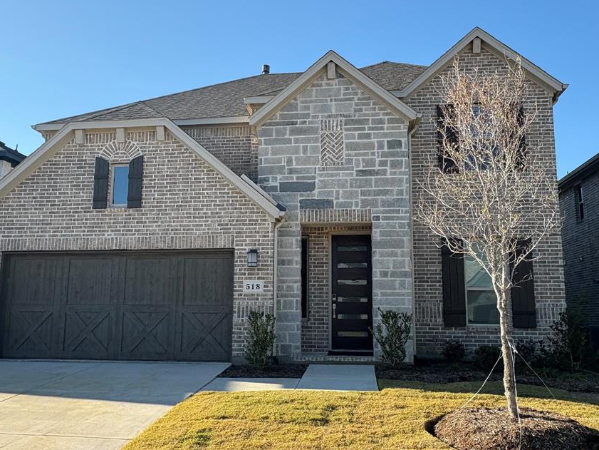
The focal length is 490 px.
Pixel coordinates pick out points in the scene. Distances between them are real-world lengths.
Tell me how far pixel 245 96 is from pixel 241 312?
20.5 feet

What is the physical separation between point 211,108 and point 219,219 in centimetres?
445

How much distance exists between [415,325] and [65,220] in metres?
8.03

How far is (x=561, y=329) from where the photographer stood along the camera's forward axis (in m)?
10.1

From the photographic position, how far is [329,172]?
35.0ft

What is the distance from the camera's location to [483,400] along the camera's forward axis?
267 inches

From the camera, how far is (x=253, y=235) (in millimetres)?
10185

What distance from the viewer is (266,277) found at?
999 cm

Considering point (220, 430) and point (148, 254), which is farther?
point (148, 254)

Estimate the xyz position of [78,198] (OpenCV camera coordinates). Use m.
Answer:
(-4.84, -0.58, 10.82)

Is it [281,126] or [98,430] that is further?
[281,126]

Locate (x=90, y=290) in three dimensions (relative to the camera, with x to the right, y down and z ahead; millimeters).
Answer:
(-4504, 1415, 10634)

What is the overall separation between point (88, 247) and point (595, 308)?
46.3 ft

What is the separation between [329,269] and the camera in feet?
36.9

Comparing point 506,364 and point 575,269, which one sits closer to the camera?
point 506,364

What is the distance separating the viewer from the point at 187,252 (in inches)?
415

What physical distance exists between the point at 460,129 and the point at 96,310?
321 inches

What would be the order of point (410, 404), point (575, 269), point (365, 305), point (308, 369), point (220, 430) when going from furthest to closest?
point (575, 269) > point (365, 305) > point (308, 369) > point (410, 404) > point (220, 430)

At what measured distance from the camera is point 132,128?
10863 mm

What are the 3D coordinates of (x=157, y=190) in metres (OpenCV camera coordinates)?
(-3.05, -0.73, 10.62)

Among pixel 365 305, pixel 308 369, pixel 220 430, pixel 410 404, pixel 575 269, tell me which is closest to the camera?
pixel 220 430

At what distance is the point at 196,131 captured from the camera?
13.0 meters

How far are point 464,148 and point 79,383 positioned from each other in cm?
726
